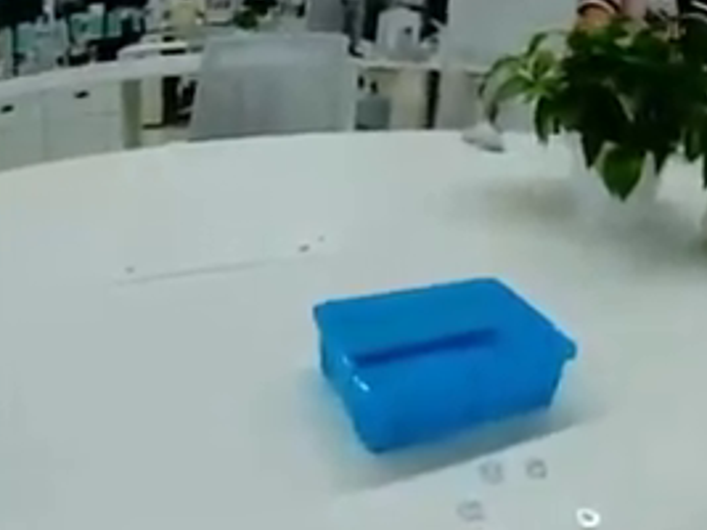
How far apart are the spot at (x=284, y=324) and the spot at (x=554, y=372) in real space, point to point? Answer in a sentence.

The distance separating the spot at (x=284, y=324) and the spot at (x=554, y=372) is roughly 9.6 inches.

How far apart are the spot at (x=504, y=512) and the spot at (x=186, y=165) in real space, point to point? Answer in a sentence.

The distance separating the spot at (x=504, y=512) and the spot at (x=186, y=165) is roughly 32.0 inches.

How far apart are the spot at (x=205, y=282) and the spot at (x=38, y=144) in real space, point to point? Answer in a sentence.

The distance separating the spot at (x=205, y=282) and the spot at (x=38, y=144) is roughly 88.9 inches.

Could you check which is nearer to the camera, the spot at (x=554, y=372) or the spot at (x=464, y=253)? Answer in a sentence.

The spot at (x=554, y=372) and the spot at (x=464, y=253) differ in depth, and the closer of them is the spot at (x=554, y=372).

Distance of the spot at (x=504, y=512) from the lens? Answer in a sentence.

The camera is separated from the spot at (x=504, y=512) by 12.4 inches.

